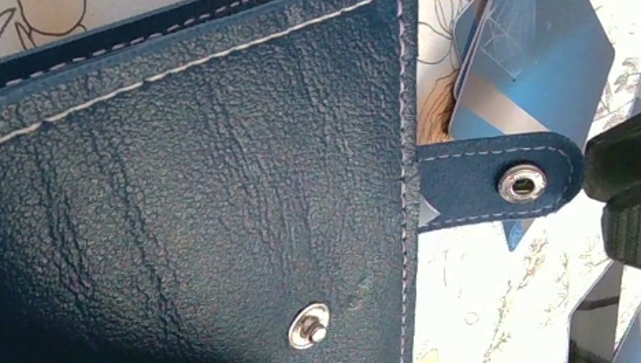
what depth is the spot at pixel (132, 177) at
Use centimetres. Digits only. 6.6
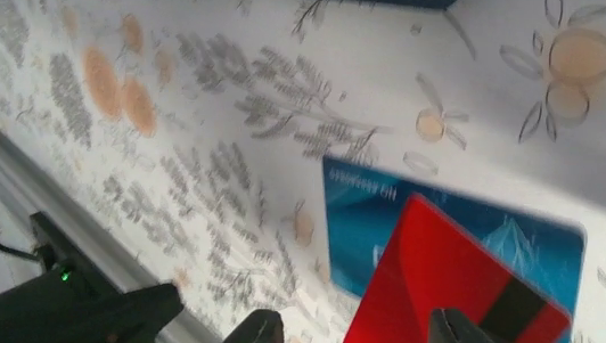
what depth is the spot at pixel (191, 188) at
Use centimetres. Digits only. 24.4
